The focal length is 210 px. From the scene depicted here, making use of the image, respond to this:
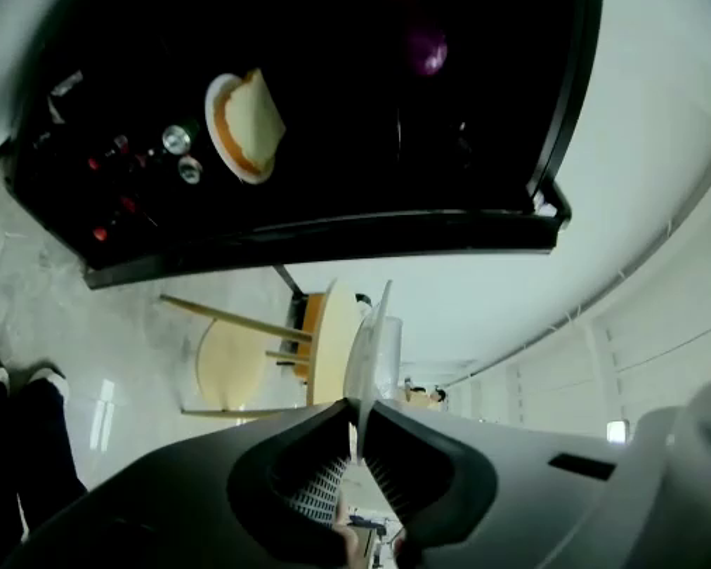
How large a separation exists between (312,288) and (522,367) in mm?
3340

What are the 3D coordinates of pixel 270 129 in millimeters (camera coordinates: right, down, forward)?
(-118, -219, 252)

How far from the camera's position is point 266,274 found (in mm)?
1412

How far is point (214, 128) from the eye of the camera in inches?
6.73

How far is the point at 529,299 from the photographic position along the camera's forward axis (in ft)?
4.969

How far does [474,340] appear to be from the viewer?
2.510 m

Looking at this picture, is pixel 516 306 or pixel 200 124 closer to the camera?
pixel 200 124

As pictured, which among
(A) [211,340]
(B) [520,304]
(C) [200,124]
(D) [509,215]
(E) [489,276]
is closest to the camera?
(D) [509,215]

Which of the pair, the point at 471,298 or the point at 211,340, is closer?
the point at 211,340

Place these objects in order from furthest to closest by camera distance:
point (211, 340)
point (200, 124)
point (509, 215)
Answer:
point (211, 340) > point (200, 124) > point (509, 215)

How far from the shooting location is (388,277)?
1.485 meters

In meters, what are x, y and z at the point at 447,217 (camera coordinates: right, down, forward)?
(0.099, -0.074, 0.216)

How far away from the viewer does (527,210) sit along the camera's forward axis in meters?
0.196

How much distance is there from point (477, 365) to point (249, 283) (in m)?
4.415

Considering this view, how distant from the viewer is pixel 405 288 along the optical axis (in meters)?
1.587

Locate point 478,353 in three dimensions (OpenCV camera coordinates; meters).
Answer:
(1.968, 1.085, 3.025)

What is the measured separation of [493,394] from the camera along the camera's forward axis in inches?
133.14

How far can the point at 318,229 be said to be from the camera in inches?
9.74

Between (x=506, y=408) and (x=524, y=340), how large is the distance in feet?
3.942

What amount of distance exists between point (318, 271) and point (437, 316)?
1232 millimetres

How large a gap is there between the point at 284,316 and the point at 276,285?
27.0cm

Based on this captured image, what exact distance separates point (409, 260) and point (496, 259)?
545mm

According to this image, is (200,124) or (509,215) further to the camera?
(200,124)
